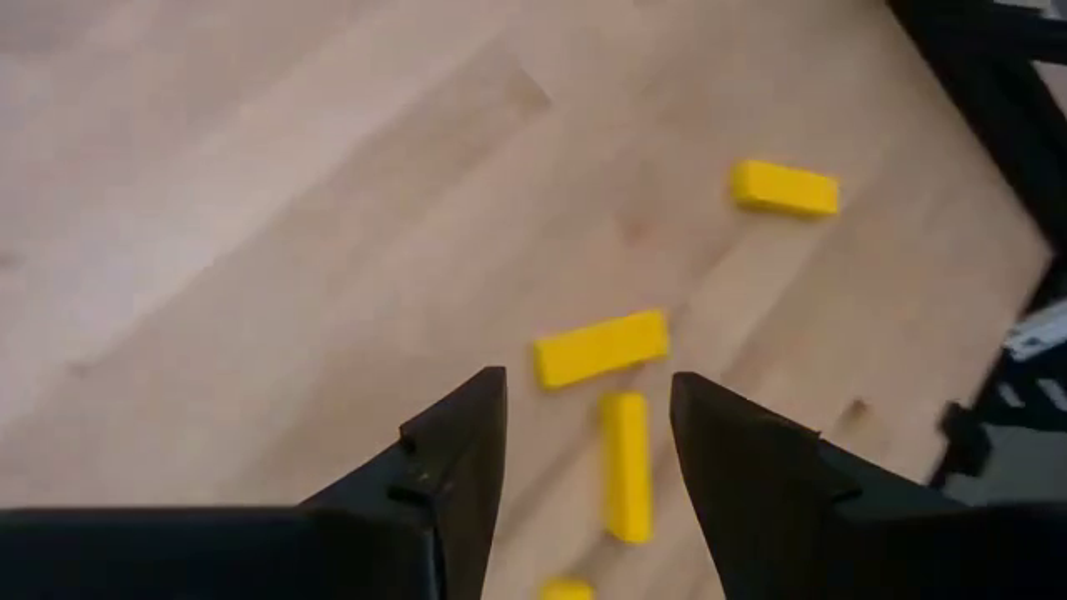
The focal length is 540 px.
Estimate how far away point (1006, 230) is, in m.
0.443
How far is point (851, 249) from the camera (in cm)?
38.0
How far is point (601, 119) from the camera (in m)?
0.317
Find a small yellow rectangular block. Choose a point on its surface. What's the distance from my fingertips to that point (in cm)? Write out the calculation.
Where the fingertips would meet: pixel (587, 399), depth ≈ 11.0 cm
Small yellow rectangular block: pixel (624, 410), depth ≈ 28.1 cm
Forward = object depth - fingertip depth = 28.1 - 11.0 = 17.1 cm
Right of the fingertips ≈ 3.5 cm
Down from the fingertips ≈ 3.6 cm
Total distance = sqrt(forward^2 + right^2 + down^2) = sqrt(17.1^2 + 3.5^2 + 3.6^2) = 17.8 cm
